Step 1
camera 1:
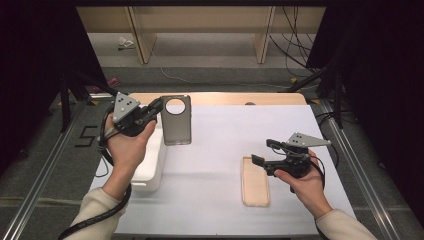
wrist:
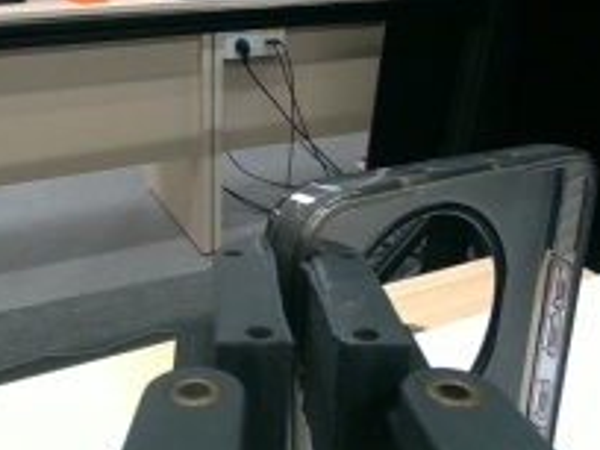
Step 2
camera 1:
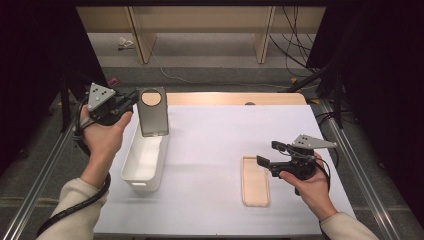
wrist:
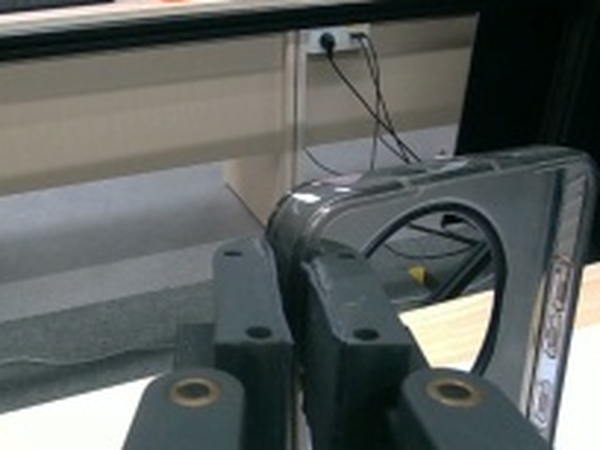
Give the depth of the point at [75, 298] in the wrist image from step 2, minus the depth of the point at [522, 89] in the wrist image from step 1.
0.32 m

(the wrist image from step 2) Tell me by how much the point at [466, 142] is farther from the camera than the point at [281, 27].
~0.47 m

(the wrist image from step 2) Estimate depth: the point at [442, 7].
~1.32 m

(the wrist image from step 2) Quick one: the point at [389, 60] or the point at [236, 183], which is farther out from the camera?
The point at [236, 183]

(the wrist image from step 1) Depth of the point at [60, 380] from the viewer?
~0.50 m

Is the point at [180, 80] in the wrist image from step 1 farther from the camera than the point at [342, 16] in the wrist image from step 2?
Yep

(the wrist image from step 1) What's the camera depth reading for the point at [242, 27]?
~1.23 m

